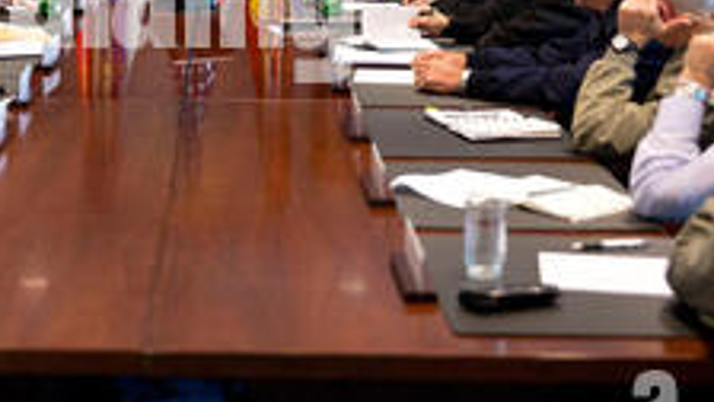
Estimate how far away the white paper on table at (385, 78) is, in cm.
427.0
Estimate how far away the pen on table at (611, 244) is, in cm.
257.8
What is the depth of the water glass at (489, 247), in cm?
239.3
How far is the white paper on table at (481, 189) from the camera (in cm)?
298.0
